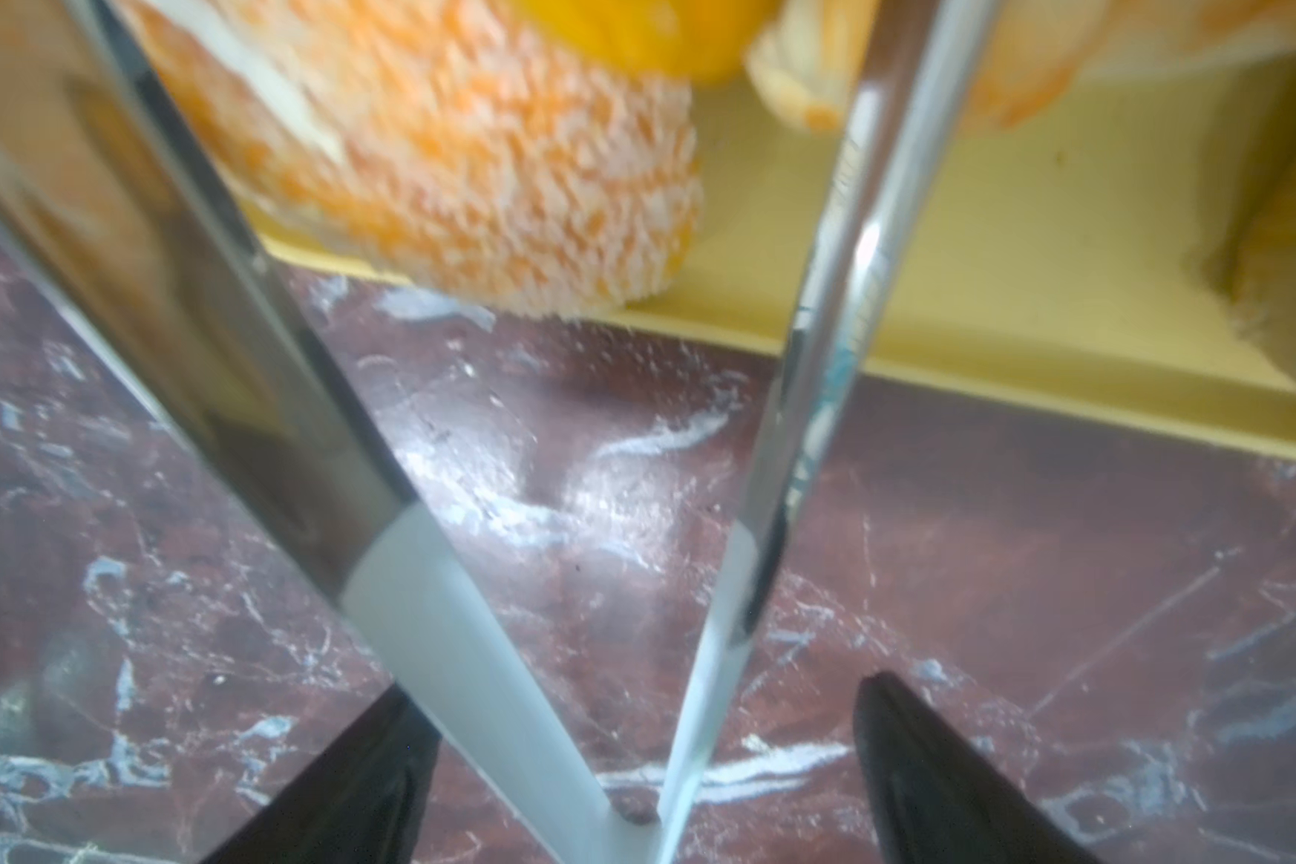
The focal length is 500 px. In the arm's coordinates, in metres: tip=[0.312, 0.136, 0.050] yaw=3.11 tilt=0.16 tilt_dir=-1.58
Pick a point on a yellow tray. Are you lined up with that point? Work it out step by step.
Yellow tray: pixel (1054, 305)
Where the gripper would land: (648, 569)
Offset right in the picture ≈ 0.084 m
Offset up in the picture ≈ 0.066 m
Picture right, in the arm's axes = (cos(yaw), sin(yaw)) = (cos(3.11), sin(3.11)) = (-1.000, 0.032)
Picture up, in the arm's axes = (-sin(yaw), cos(yaw)) = (-0.032, -1.000)
Move = offset right * picture right + offset up * picture up = 0.084 * (-1.000, 0.032) + 0.066 * (-0.032, -1.000) = (-0.086, -0.063) m
Target = tip + move = (0.312, 0.136) + (-0.086, -0.063) = (0.226, 0.073) m
Distance to move = sqrt((-0.086)^2 + (-0.063)^2) = 0.107 m
Lined up (within 0.02 m)? 0.107 >= 0.02, so no
